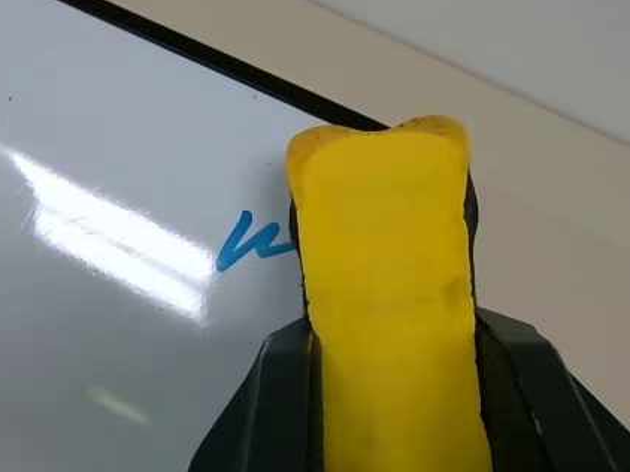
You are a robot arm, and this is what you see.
Give me the range from the camera to the eraser near <393, 320>. Round it. Reply in plain English. Seen from the camera, the eraser near <393, 320> lies at a depth of 0.09 metres.
Give me the range from the camera to the blue squiggle near <256, 242>. Round it. Reply in plain English. Seen from the camera, the blue squiggle near <256, 242> lies at a depth of 0.13 metres.
Give me the range from the camera to the point at <351, 393>. Round it. Reply in plain English. Seen from the camera, the point at <351, 393> lies at a depth of 0.08 metres.
Give me the range from the camera to the point at <296, 106>. Round it. Reply in plain English. Seen from the camera, the point at <296, 106> lies at a depth of 0.15 metres.
